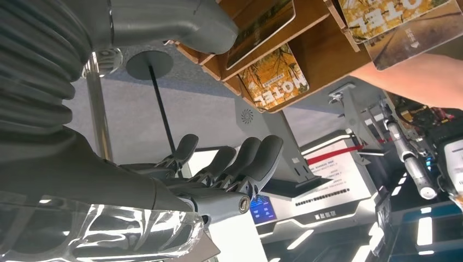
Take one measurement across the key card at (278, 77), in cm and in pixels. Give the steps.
True size ≈ 5.0 cm
Endpoints: (249, 94), (299, 66)
Size in the image = sqrt((299 - 249)^2 + (94 - 66)^2) = 57 px
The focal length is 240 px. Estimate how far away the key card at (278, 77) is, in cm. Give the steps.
Depth = focal length * true size / size in the image = 240 * 5.0 / 57 = 21.1 cm
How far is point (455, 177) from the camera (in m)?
1.530
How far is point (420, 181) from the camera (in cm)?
167.1
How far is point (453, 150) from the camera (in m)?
1.512
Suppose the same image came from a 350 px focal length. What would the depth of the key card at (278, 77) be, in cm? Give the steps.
Depth = focal length * true size / size in the image = 350 * 5.0 / 57 = 30.7 cm
